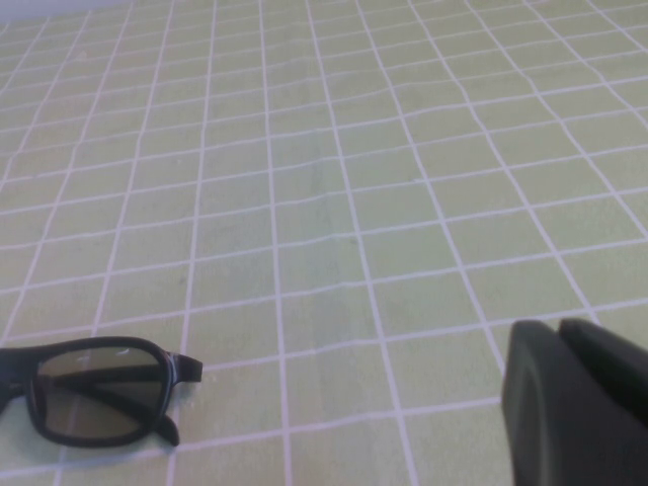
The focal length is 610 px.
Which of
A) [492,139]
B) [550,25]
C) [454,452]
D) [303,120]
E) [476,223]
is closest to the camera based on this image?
[454,452]

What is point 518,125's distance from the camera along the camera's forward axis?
0.41 meters

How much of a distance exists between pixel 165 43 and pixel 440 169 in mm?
340

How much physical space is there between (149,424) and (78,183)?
0.23 meters

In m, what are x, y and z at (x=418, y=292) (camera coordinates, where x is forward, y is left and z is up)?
(0.315, -0.050, -0.019)

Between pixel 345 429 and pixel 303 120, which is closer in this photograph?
pixel 345 429

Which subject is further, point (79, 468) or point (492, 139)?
point (492, 139)

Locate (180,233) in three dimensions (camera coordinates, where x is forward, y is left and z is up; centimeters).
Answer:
(37.7, 8.7, 1.4)

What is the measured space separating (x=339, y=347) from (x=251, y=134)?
0.21 metres

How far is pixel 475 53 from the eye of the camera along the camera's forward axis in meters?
0.49

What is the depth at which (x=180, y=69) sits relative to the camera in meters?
0.55

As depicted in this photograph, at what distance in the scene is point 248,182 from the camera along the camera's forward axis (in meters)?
0.41

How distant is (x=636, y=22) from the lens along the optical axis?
495mm

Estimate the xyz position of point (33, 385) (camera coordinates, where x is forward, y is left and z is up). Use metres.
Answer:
(0.289, 0.134, -0.060)

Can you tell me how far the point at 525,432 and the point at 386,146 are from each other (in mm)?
352

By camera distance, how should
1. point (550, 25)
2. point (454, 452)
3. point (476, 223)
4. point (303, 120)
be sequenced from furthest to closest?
point (550, 25) → point (303, 120) → point (476, 223) → point (454, 452)

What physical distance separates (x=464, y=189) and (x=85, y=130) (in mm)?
303

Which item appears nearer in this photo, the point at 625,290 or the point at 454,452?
the point at 454,452

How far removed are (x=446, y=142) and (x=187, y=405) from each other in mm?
240

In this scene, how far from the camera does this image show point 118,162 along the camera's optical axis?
1.466 feet

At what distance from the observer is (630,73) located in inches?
17.34

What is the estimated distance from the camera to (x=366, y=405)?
0.27 metres

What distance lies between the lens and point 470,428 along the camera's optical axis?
0.26m
